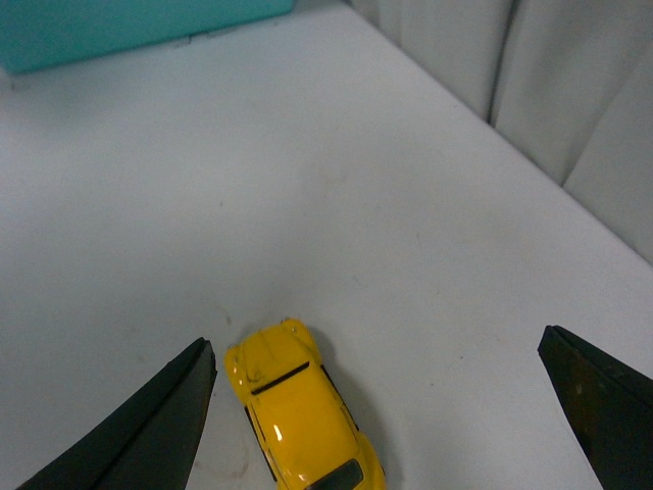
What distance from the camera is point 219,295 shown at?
10.00 inches

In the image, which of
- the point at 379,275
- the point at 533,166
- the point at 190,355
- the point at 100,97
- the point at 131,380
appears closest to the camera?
the point at 190,355

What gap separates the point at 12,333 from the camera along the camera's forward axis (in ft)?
0.798

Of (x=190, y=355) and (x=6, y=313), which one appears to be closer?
(x=190, y=355)

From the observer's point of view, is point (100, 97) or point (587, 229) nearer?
point (587, 229)

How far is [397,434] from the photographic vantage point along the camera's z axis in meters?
0.203

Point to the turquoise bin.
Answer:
(122, 26)

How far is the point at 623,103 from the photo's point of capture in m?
0.227

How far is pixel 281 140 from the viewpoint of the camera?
346 mm

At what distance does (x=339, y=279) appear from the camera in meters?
0.260

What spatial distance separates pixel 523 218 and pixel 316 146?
0.170 metres

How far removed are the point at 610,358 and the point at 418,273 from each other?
0.583 ft

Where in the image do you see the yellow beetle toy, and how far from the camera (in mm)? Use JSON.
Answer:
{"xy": [299, 410], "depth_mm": 175}

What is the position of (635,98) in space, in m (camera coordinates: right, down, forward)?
(0.168, -0.083, 0.219)

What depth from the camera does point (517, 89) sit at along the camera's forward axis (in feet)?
0.972

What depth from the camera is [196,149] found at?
343 mm

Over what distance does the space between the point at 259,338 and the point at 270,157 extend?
0.176 meters

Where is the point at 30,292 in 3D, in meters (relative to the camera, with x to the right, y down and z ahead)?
(-0.192, 0.028, 0.260)

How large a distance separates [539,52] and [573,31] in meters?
0.023
